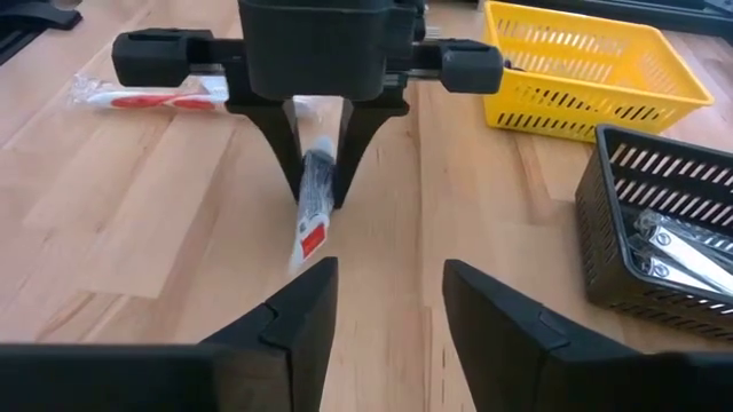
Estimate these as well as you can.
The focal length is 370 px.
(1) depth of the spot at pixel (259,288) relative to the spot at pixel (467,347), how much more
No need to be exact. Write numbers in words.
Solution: Eleven centimetres.
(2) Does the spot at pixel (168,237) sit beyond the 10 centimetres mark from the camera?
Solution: Yes.
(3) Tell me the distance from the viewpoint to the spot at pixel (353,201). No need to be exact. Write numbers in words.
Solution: Twenty-four centimetres.
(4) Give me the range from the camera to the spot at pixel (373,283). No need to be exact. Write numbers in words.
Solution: Twenty-one centimetres.
